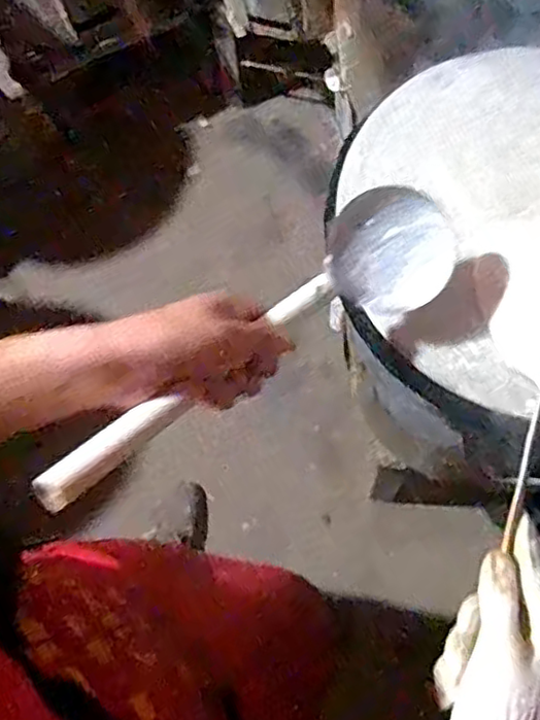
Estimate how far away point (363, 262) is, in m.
0.40
